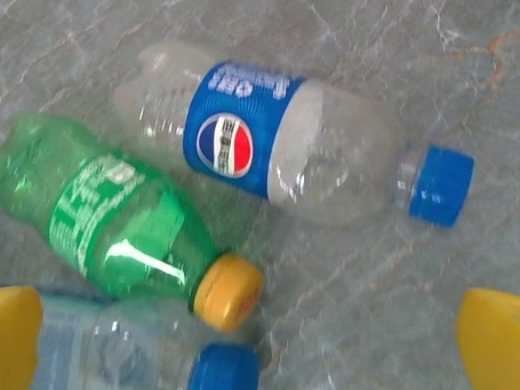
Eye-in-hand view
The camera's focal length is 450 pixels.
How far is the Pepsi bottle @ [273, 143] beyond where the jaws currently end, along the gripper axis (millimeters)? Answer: Roughly 88 mm.
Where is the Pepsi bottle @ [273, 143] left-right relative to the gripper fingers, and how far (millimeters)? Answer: 9 mm to the right.
